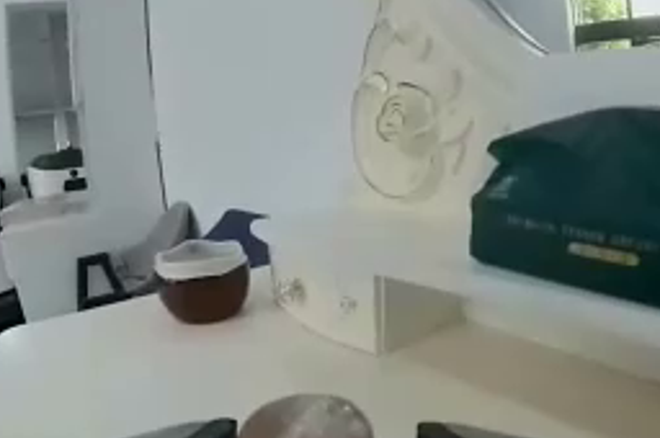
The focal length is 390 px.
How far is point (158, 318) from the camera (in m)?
0.39
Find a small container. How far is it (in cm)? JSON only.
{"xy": [204, 279], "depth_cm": 34.9}
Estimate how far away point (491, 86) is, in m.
0.28
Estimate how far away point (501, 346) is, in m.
0.28
